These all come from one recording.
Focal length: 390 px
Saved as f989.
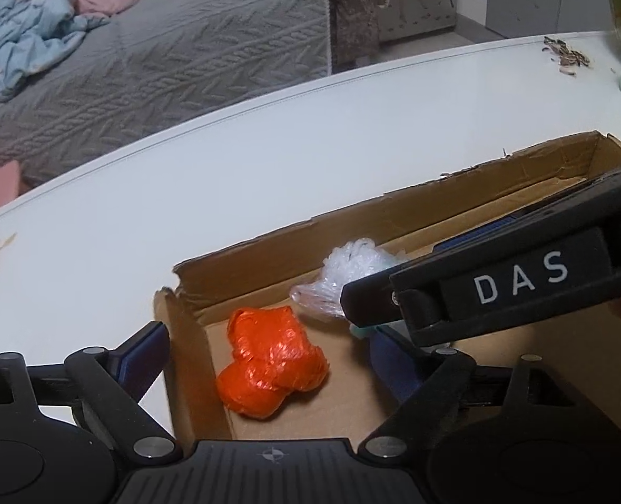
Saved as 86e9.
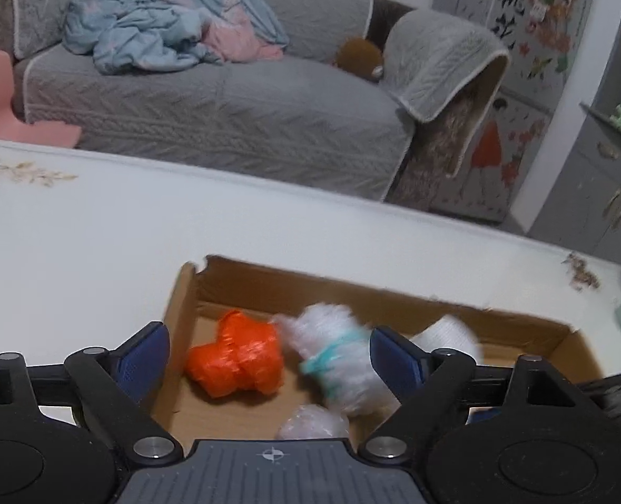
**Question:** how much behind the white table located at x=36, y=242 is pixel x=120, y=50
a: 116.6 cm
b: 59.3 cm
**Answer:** b

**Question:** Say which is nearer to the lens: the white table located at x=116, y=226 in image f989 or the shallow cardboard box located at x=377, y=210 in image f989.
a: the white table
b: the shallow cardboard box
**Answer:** b

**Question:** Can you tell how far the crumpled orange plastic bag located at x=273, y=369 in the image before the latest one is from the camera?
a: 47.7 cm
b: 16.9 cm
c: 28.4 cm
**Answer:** b

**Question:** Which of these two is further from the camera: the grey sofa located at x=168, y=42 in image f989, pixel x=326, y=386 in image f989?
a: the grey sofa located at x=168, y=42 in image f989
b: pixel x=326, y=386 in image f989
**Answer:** a

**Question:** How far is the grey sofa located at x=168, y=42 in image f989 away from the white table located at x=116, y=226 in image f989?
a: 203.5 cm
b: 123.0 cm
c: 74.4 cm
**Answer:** c

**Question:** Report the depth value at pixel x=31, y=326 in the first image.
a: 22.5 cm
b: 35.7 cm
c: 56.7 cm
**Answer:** a

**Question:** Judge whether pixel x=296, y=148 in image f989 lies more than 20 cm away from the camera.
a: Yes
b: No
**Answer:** a

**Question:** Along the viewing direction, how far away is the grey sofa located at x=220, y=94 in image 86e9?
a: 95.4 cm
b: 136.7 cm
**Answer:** a

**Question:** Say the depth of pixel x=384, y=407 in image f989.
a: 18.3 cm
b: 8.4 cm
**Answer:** a

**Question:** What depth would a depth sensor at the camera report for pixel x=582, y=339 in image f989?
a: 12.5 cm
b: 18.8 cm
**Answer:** b

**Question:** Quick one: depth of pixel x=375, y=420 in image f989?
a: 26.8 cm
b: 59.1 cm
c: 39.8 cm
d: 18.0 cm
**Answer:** d

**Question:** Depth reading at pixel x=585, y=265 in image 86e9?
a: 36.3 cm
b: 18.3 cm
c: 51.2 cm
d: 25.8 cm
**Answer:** c

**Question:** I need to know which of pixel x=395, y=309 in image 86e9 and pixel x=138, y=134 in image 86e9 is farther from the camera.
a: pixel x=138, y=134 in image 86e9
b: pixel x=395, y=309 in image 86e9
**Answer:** a

